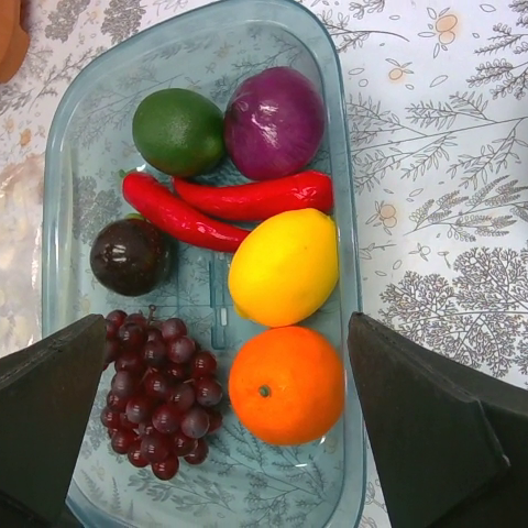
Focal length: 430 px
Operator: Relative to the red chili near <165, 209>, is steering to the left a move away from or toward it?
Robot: toward
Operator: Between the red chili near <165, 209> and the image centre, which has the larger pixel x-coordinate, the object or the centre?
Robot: the centre
